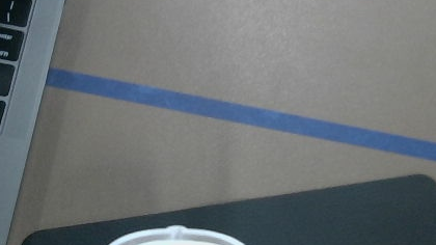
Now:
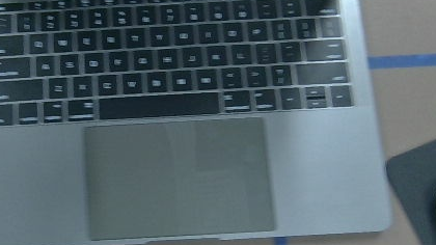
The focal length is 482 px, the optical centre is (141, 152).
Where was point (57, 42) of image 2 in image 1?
out of view
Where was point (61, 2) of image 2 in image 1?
out of view
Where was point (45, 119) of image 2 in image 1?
out of view
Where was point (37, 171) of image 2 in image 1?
out of view
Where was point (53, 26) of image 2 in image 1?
out of view
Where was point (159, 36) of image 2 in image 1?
out of view
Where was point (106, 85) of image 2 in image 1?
out of view
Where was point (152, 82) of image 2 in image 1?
out of view
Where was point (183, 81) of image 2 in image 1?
out of view
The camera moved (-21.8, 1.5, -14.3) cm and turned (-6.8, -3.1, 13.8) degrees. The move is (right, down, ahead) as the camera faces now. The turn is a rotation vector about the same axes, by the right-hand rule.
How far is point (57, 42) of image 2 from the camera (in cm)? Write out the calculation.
Same point in image 1: out of view, so can't triangulate
Depth: about 38.0 cm
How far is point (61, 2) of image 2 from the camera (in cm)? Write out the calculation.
Same point in image 1: out of view, so can't triangulate
Depth: about 38.6 cm
